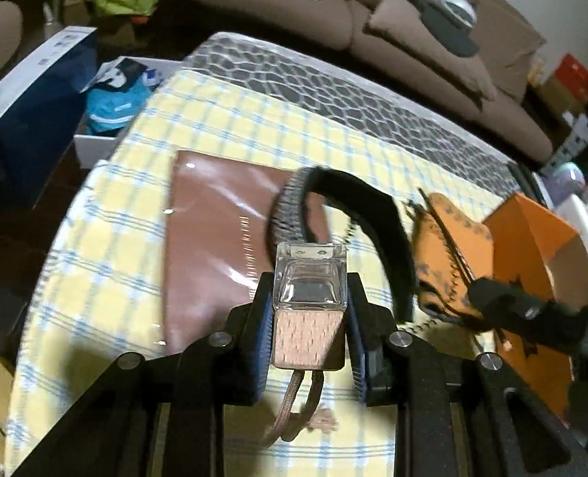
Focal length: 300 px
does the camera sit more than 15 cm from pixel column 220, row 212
Yes
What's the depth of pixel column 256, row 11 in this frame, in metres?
0.738 m
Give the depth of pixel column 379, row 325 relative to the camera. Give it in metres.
0.091 m
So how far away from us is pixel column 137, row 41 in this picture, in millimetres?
890 mm
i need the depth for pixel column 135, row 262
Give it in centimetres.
19.7 cm
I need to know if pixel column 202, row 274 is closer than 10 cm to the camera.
No
